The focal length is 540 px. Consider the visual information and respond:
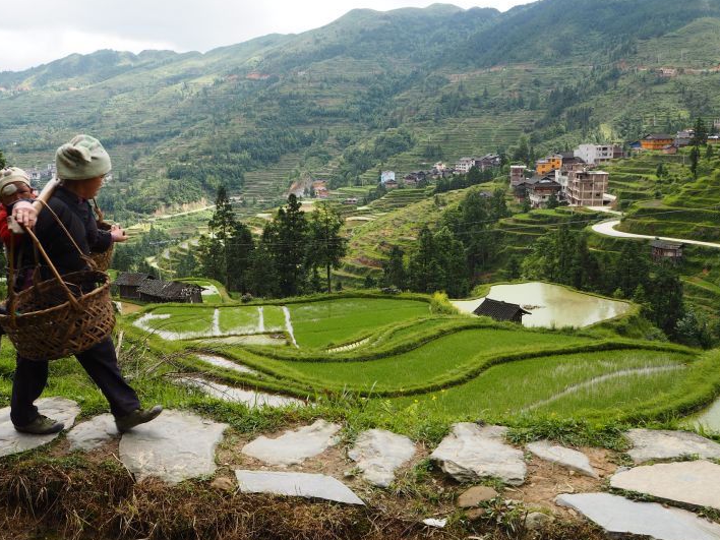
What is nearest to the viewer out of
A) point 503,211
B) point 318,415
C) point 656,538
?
point 656,538

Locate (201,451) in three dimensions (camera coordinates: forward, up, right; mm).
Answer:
(2997, -1036, -905)

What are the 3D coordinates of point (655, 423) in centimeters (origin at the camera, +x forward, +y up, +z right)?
(369, -105, 201)

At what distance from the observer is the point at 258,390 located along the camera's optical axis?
1128 centimetres

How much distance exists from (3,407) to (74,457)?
48.6 inches

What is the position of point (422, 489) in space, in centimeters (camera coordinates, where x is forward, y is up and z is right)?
(264, -109, 31)

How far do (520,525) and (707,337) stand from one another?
33440 millimetres

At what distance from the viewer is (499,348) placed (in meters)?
15.2

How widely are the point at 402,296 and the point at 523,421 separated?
2307 centimetres

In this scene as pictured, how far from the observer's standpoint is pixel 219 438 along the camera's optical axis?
10.4 ft

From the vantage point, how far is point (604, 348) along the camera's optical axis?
1518cm

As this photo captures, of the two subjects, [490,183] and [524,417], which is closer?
[524,417]

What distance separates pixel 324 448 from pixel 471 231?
175 ft

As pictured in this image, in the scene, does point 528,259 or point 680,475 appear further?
point 528,259

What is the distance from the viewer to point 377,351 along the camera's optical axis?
15531mm

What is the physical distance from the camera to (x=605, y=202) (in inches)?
2420

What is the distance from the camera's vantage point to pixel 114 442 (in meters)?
3.05

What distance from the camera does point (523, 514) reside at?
7.76 feet

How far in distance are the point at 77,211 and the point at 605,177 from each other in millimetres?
67296

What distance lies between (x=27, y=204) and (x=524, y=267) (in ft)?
160

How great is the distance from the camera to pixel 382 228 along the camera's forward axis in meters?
65.4

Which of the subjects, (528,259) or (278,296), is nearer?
(278,296)

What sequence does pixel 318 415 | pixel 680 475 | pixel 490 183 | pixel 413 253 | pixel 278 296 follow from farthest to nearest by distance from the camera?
pixel 490 183 → pixel 413 253 → pixel 278 296 → pixel 318 415 → pixel 680 475
